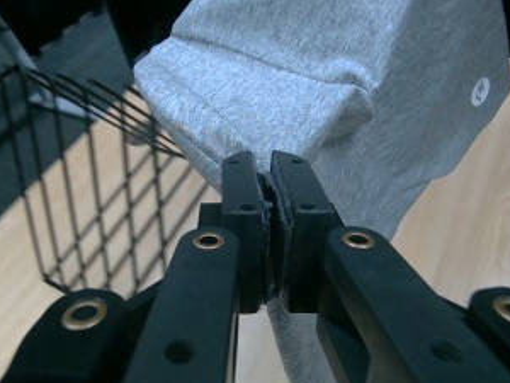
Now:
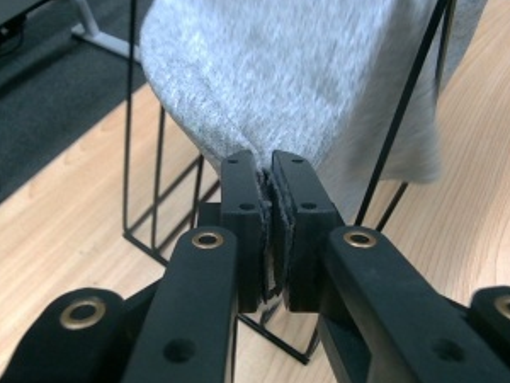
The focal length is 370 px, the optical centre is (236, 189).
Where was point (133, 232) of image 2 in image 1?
[52, 276]
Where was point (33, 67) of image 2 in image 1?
out of view
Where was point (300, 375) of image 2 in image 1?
hidden
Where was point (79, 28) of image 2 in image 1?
[36, 97]
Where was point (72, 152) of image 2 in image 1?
[5, 220]
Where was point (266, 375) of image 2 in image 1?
hidden
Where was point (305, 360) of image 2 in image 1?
hidden
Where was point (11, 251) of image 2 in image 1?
out of view
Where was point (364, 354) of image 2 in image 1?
on the gripper
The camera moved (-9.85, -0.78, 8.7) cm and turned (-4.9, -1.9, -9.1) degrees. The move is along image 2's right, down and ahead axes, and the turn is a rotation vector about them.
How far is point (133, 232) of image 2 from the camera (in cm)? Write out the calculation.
Match in image 1: (52, 276)
Lens distortion: small
Corrected for the turn = (52, 276) rotated by (4.9, 1.9, 9.1) degrees = (61, 214)
Parallax in x = 61 − 133 = -72 px
Pixels from centre = 61 − 236 = -175 px
Depth = (focal length × move right − pixels from centre × move ahead) / parallax = (370 × (-9.85) − (-175) × 8.7) / (-72) = (-3644.5 − (-1522.5)) / (-72) = -2122 / (-72) = 29.5 cm
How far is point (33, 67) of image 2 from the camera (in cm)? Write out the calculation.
Match in image 1: out of view, so can't triangulate
Estimated depth ≈ 159.3 cm
